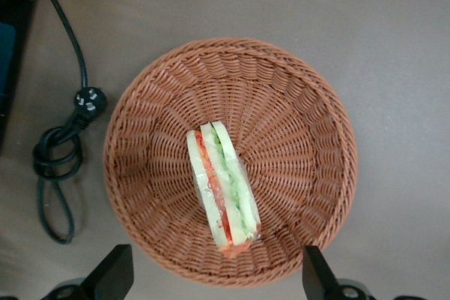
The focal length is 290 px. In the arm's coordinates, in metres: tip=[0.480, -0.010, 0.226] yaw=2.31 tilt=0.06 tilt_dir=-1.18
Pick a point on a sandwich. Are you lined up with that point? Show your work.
Sandwich: pixel (222, 190)
Spot straight below the gripper: (236, 188)
Offset right in the picture ≈ -0.014 m
Offset up in the picture ≈ -0.002 m
Picture right, in the arm's axes = (cos(yaw), sin(yaw)) = (cos(2.31), sin(2.31)) = (-0.674, 0.739)
Picture up, in the arm's axes = (-sin(yaw), cos(yaw)) = (-0.739, -0.674)
Move = offset right * picture right + offset up * picture up = -0.014 * (-0.674, 0.739) + (-0.002) * (-0.739, -0.674) = (0.011, -0.009) m
Goal = tip + move = (0.480, -0.010) + (0.011, -0.009) = (0.491, -0.019) m
Distance to move = sqrt(0.011^2 + (-0.009)^2) = 0.014 m
Lined up (within 0.02 m)? 0.014 < 0.02, so yes
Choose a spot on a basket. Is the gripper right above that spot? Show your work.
Basket: pixel (299, 107)
Spot straight below the gripper: (236, 188)
Offset right in the picture ≈ 0.075 m
Offset up in the picture ≈ 0.082 m
Picture right, in the arm's axes = (cos(yaw), sin(yaw)) = (cos(2.31), sin(2.31)) = (-0.674, 0.739)
Picture up, in the arm's axes = (-sin(yaw), cos(yaw)) = (-0.739, -0.674)
Move = offset right * picture right + offset up * picture up = 0.075 * (-0.674, 0.739) + 0.082 * (-0.739, -0.674) = (-0.111, 0.000) m
Goal = tip + move = (0.480, -0.010) + (-0.111, 0.000) = (0.369, -0.010) m
Distance to move = sqrt((-0.111)^2 + 0.000^2) = 0.111 m
Lined up (within 0.02 m)? 0.111 >= 0.02, so no
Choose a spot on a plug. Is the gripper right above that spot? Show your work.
Plug: pixel (90, 103)
Spot straight below the gripper: (236, 188)
Offset right in the picture ≈ -0.181 m
Offset up in the picture ≈ 0.092 m
Picture right, in the arm's axes = (cos(yaw), sin(yaw)) = (cos(2.31), sin(2.31)) = (-0.674, 0.739)
Picture up, in the arm's axes = (-sin(yaw), cos(yaw)) = (-0.739, -0.674)
Move = offset right * picture right + offset up * picture up = -0.181 * (-0.674, 0.739) + 0.092 * (-0.739, -0.674) = (0.054, -0.196) m
Goal = tip + move = (0.480, -0.010) + (0.054, -0.196) = (0.534, -0.206) m
Distance to move = sqrt(0.054^2 + (-0.196)^2) = 0.203 m
Lined up (within 0.02 m)? 0.203 >= 0.02, so no
